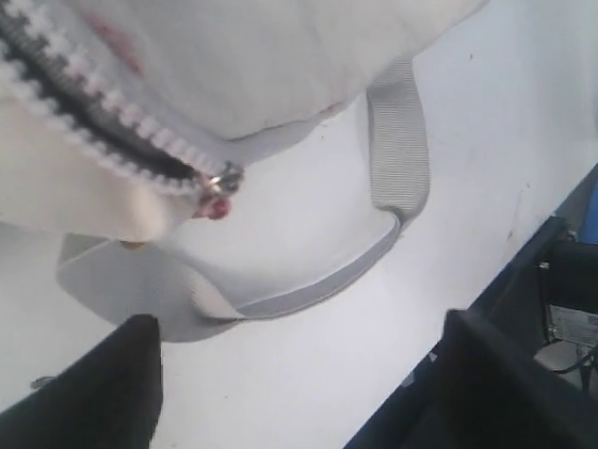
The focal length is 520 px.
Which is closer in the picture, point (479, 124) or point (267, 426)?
point (267, 426)

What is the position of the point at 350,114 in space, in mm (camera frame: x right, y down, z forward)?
(31, -67, 317)

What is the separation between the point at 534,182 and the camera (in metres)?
0.516

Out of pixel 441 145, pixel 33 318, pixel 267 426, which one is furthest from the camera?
pixel 441 145

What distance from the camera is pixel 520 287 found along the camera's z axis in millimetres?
482

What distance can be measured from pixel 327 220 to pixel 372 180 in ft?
0.145

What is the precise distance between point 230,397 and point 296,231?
94 millimetres

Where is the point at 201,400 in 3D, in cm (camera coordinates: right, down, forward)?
(-4.9, 8.8, 26.7)

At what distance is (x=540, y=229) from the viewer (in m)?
0.530

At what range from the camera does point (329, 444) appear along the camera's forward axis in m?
0.332

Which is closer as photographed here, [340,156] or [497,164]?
[340,156]

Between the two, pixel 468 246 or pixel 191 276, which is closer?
pixel 191 276

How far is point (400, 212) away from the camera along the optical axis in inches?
13.64

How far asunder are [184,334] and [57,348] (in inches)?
2.06

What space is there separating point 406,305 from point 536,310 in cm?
19.5

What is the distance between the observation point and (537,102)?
0.512m

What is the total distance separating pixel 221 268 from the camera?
0.260 metres

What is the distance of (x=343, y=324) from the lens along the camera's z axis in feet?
1.092

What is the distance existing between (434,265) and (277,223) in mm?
167

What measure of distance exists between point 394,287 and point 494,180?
0.156 meters

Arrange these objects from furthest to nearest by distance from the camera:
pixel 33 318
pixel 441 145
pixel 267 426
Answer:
pixel 441 145 > pixel 267 426 > pixel 33 318

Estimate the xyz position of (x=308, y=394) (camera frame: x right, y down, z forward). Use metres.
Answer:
(0.006, 0.100, 0.316)

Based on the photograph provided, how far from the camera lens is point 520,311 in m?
0.485
